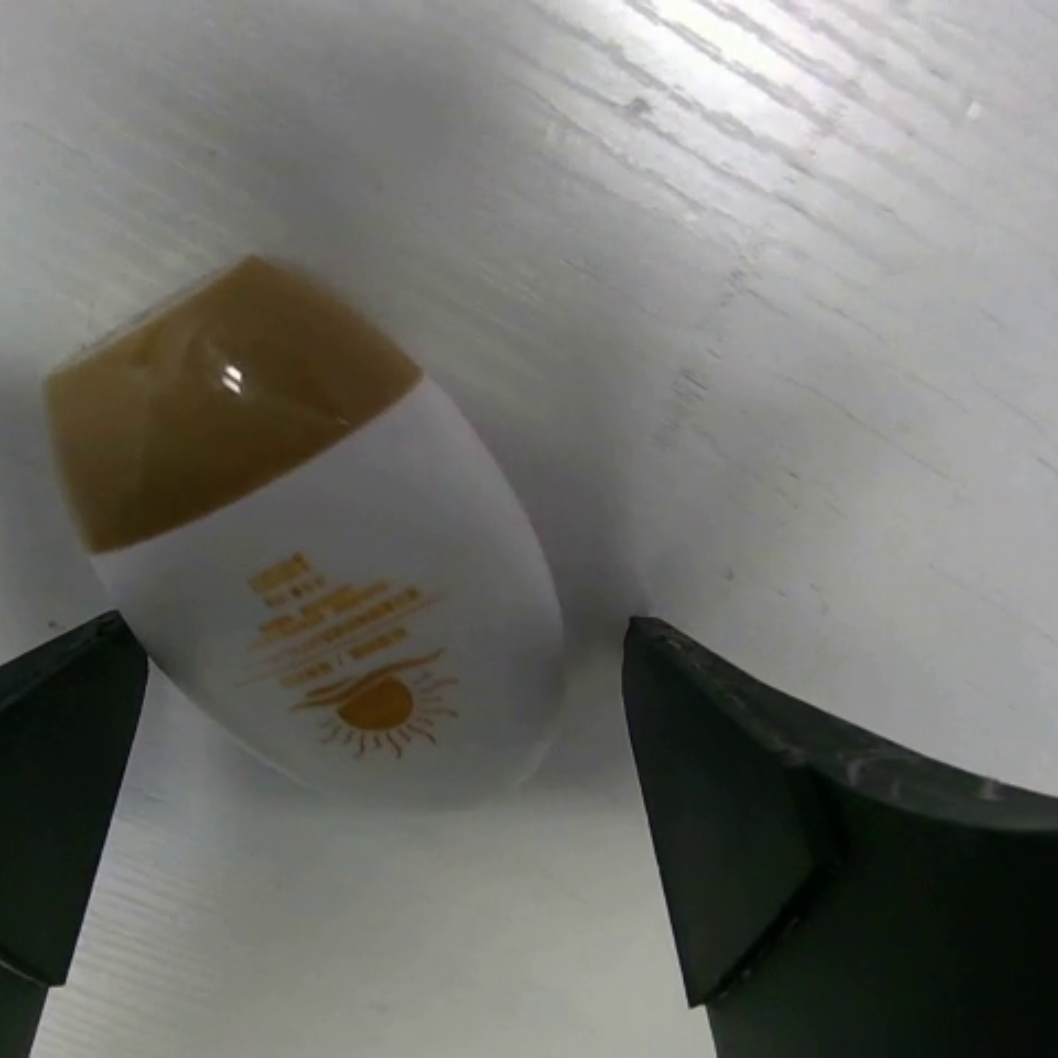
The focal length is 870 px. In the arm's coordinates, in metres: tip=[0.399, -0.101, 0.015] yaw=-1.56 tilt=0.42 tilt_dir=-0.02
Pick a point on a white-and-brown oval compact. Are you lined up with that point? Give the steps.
White-and-brown oval compact: pixel (307, 530)
Where the gripper would land: (379, 634)
Error right in the picture ≈ -0.010 m
Error up in the picture ≈ 0.028 m
Picture right, in the arm's axes = (cos(yaw), sin(yaw)) = (cos(-1.56), sin(-1.56)) = (0.011, -1.000)
Picture up, in the arm's axes = (-sin(yaw), cos(yaw)) = (1.000, 0.011)
Move = error right × picture right + error up × picture up = -0.010 × (0.011, -1.000) + 0.028 × (1.000, 0.011) = (0.028, 0.010) m
Goal = tip + move = (0.399, -0.101) + (0.028, 0.010) = (0.427, -0.091) m
Length of the move = √(0.028² + 0.010²) = 0.030 m
Lined up (within 0.02 m)? 0.030 ≥ 0.02, so no
